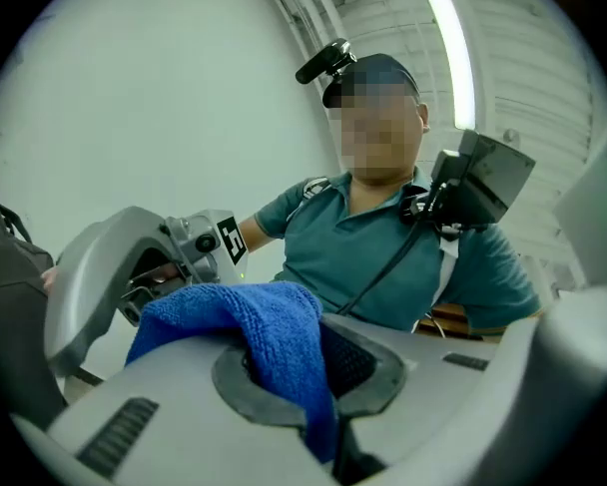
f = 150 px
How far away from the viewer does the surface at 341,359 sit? approx. 0.074 meters
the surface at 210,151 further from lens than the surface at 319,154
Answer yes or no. no
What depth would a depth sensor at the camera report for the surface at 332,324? approx. 0.087 meters
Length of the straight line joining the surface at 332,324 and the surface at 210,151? approx. 0.917 meters
